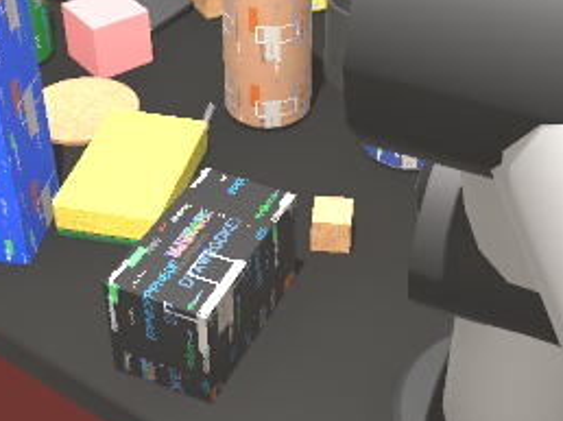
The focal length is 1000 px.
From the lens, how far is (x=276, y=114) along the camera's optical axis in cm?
80.6

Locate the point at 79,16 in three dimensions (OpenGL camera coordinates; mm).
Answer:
(-167, 162, -853)

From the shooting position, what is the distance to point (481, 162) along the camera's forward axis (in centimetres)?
28.8

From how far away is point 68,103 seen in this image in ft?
2.759

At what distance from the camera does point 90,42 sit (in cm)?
85.3

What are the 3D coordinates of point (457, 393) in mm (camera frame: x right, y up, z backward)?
(93, -97, -533)

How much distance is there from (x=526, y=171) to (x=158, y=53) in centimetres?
67.2

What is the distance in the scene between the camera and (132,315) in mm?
599

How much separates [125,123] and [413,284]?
37.4 cm

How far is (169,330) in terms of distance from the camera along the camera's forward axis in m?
0.592

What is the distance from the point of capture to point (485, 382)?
504 millimetres

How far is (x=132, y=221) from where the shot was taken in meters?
0.704
